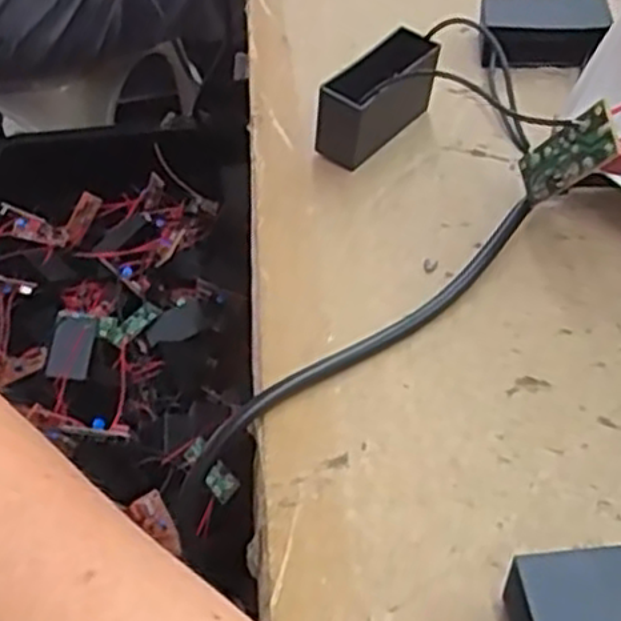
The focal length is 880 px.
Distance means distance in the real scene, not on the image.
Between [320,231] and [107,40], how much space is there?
0.745m

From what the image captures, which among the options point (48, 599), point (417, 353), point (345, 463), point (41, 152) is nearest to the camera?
point (48, 599)

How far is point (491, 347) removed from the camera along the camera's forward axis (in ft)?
0.808

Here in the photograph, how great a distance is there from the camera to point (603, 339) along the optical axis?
0.245 meters

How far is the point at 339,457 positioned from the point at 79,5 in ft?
2.680

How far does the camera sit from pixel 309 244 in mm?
281

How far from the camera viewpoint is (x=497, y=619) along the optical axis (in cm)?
19.3

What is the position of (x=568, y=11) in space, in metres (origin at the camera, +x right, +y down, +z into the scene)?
(0.099, -0.115, 0.336)

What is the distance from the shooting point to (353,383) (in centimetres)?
24.1

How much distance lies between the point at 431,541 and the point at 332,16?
0.869ft

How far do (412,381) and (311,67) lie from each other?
0.172 m

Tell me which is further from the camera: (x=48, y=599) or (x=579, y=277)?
(x=579, y=277)

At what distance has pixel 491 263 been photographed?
0.268 meters

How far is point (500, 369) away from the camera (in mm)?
240

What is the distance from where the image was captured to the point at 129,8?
887 mm

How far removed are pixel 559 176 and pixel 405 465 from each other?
9.8 centimetres

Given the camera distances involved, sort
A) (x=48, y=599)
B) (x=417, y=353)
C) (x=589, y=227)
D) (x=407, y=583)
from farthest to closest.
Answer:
(x=589, y=227)
(x=417, y=353)
(x=407, y=583)
(x=48, y=599)

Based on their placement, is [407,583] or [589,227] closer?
[407,583]

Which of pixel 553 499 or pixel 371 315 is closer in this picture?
pixel 553 499

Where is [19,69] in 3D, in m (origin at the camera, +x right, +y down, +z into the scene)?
(-0.340, -0.281, 1.010)

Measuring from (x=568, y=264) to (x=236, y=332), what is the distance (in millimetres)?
453

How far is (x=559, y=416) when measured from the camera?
0.229 metres

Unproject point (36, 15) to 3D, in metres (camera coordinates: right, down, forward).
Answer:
(-0.287, -0.309, 0.904)
